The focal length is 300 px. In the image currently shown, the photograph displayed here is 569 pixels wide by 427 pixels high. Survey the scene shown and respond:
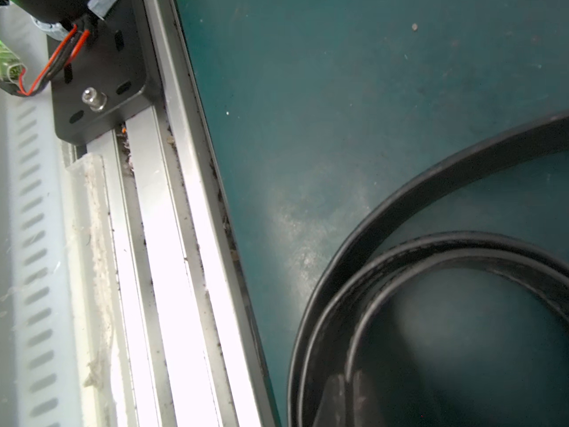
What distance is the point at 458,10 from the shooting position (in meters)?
0.143

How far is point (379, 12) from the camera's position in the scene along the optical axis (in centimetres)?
16.1

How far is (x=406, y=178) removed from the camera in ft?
0.431

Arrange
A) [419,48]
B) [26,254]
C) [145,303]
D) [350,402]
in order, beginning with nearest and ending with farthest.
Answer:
[350,402] < [419,48] < [145,303] < [26,254]

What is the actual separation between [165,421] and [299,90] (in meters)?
0.167

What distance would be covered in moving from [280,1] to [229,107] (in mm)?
71

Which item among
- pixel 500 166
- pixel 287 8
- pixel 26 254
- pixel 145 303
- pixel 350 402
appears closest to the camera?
pixel 350 402

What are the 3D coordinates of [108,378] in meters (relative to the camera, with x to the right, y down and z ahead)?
(-0.085, 0.077, 0.162)

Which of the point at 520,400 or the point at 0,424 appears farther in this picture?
the point at 0,424

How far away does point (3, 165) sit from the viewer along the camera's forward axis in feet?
0.793

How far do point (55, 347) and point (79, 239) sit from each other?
5.5 cm

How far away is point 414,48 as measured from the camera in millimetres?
147

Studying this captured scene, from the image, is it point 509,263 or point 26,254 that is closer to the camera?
point 509,263

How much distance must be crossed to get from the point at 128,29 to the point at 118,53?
1.6 centimetres

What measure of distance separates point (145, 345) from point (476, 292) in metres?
0.157

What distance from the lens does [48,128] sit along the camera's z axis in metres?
0.234

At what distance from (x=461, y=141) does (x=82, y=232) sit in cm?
21.2

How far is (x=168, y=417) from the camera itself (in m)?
0.145

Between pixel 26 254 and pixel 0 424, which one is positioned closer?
pixel 0 424

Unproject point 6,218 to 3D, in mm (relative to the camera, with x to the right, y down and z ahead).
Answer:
(-174, 4, 225)

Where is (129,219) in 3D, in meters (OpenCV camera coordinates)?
(-0.086, 0.004, 0.187)

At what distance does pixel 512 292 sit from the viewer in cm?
10.0

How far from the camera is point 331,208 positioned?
0.469 feet
